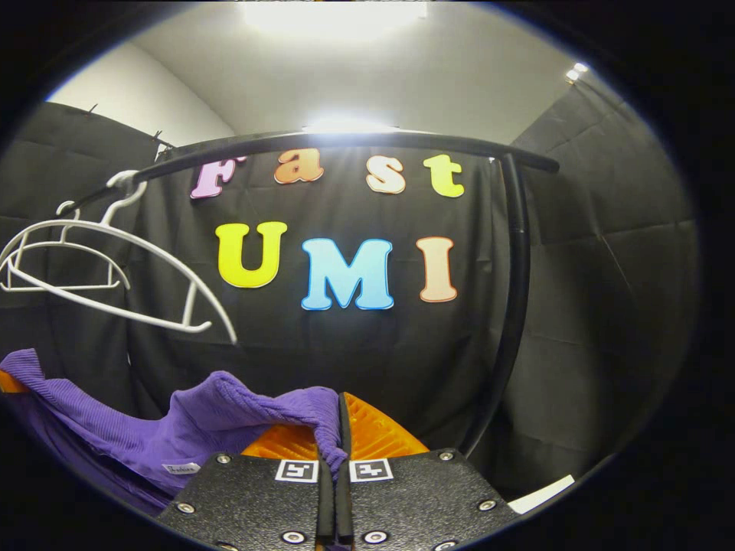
Q: Which one's nearer, the rail located at column 347, row 142 or the point at column 335, row 172?
A: The rail located at column 347, row 142
Q: quick q: the point at column 477, row 329 under 80 cm from the cam?
A: No
Q: How far from the point at column 477, row 329 is the rail located at column 347, row 142? No need to be exact.
A: Around 105 cm
Q: Measure the point at column 161, row 386 to the point at column 226, row 214, straight line. No need to be exact.
A: Around 106 cm
Q: Could you work out the distance between the point at column 374, row 226 and the point at column 497, row 275? No need to be exact.
A: Around 59 cm
Q: How far is the point at column 335, row 172 from the point at column 491, row 285? No need to be exact.
A: Around 91 cm
